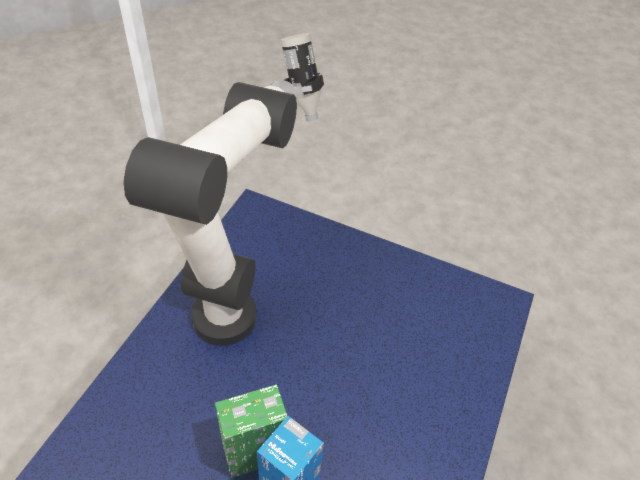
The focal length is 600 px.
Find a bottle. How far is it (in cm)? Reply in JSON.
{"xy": [302, 69], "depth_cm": 133.0}
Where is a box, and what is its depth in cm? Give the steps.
Pixel: (248, 426)
Edge pixels: (222, 440), (281, 422)
Apparent size = √((281 - 222)² + (440 - 422)²) = 62 px
Actual size ≈ 9.3 cm
Depth = focal length × actual size / apparent size = 600 × 9.3 / 62 = 90.0 cm
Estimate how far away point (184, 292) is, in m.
1.121
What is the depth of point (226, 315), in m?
1.171
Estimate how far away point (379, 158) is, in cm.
250.9
